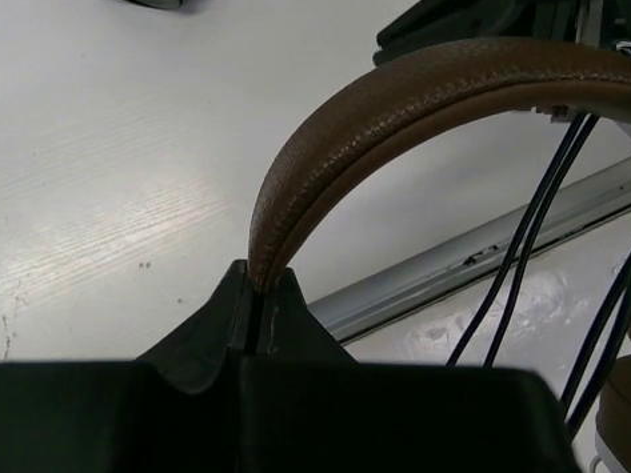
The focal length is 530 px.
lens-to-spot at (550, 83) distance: 4.2 in
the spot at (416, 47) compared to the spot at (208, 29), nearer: the spot at (416, 47)
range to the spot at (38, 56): 16.0 in
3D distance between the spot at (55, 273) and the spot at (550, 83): 15.8 in
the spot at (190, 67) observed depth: 16.8 in
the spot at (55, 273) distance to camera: 16.1 in
